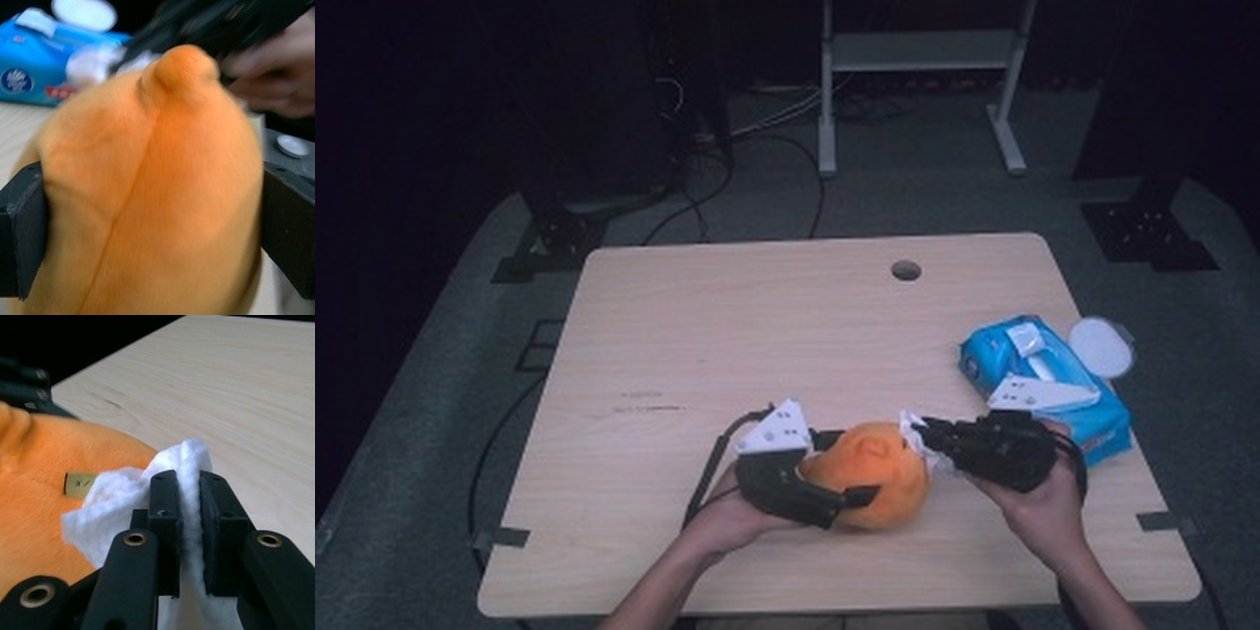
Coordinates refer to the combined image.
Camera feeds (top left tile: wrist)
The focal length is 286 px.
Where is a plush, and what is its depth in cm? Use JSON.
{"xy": [150, 191], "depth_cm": 7.4}
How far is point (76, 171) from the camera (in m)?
0.080
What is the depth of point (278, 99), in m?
0.206
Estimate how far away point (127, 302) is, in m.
0.072
